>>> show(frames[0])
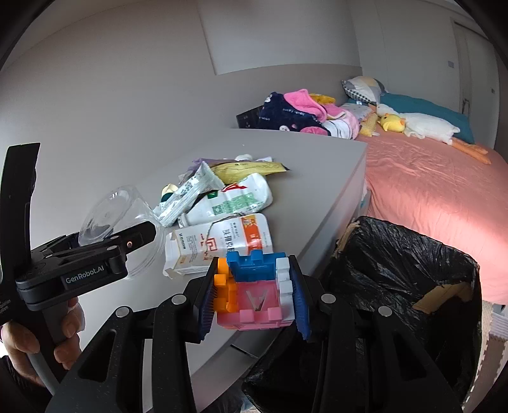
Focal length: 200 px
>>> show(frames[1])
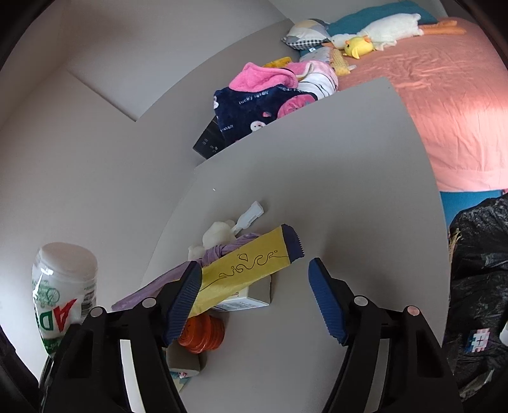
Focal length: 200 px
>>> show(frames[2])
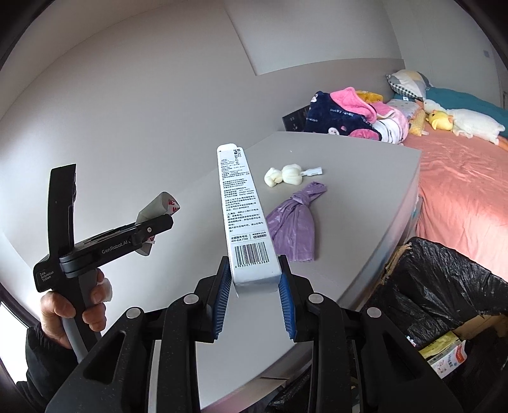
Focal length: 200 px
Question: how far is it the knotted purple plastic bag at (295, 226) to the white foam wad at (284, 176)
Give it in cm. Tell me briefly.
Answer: It's about 13.6 cm.

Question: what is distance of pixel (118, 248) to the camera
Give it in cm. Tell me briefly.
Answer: It's 13.8 cm away.

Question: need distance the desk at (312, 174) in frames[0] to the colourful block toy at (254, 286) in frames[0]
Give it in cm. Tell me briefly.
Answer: It comes to 27.7 cm.

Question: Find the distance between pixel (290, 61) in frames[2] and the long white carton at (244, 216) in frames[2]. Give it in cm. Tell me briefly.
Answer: 76.1 cm

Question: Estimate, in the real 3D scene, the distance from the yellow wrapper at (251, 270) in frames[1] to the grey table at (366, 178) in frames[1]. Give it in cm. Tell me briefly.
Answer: Roughly 11.2 cm.

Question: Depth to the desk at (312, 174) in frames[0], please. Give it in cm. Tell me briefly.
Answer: The camera is 33.9 cm from the desk at (312, 174) in frames[0].

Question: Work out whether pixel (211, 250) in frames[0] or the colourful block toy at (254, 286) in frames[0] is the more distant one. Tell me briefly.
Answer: That would be pixel (211, 250) in frames[0].

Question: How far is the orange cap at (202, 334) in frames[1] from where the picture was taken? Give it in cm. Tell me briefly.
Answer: 13.6 cm from the camera.

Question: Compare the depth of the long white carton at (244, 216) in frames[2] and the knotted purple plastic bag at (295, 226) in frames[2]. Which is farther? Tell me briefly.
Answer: The knotted purple plastic bag, by depth.

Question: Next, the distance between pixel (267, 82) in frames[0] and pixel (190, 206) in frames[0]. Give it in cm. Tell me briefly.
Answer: I'd say 76.6 cm.

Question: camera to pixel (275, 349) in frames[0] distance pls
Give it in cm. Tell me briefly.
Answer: About 21.1 cm from the camera.

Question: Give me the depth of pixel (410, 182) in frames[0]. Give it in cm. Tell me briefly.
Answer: Approximately 66.4 cm.

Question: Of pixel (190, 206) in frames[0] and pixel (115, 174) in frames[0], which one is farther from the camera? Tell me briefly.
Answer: That's pixel (115, 174) in frames[0].

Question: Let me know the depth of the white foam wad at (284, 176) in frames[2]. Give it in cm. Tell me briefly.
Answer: I'd say 36.1 cm.

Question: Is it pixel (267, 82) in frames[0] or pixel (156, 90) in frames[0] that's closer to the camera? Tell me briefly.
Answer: Pixel (156, 90) in frames[0] sits closer.

